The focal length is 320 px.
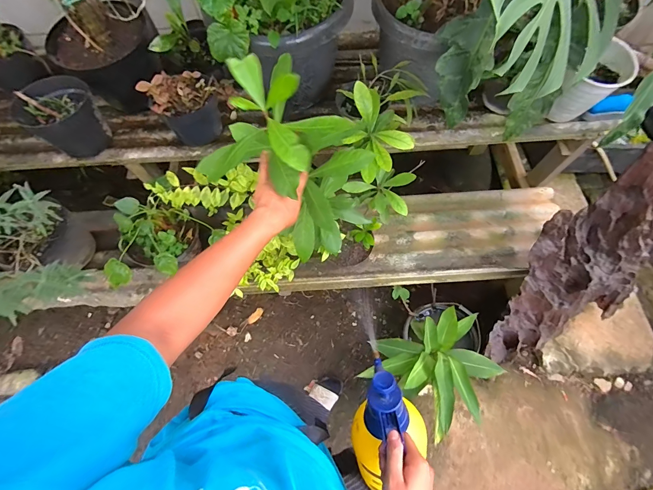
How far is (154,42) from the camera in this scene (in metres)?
0.903

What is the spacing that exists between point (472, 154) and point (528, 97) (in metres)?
1.055

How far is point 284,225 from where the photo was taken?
54.9cm

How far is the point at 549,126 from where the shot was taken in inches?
38.22

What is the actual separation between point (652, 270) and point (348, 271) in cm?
171.7

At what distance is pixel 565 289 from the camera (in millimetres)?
970

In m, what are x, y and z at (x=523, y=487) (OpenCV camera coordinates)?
(0.765, 0.936, 1.213)

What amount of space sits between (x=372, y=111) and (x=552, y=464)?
149.8cm

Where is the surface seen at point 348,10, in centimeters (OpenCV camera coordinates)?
(5.6, -57.8, 80.2)

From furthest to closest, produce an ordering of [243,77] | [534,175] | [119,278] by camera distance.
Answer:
[534,175], [119,278], [243,77]

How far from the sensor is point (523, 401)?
1341 mm

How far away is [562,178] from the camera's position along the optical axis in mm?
1755

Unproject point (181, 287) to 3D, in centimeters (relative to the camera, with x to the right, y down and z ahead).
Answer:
(-19.1, 5.6, 43.3)

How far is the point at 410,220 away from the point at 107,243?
3.727 feet

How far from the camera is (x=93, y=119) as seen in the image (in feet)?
2.985

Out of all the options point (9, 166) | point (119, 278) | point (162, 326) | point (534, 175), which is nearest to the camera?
point (162, 326)

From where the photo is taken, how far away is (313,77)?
88.5 centimetres

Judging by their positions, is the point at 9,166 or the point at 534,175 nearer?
the point at 9,166

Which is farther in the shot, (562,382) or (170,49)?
(562,382)

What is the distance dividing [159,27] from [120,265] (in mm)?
698

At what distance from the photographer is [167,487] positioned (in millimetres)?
224

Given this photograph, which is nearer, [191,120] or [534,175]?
[191,120]

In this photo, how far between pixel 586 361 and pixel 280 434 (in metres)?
1.539
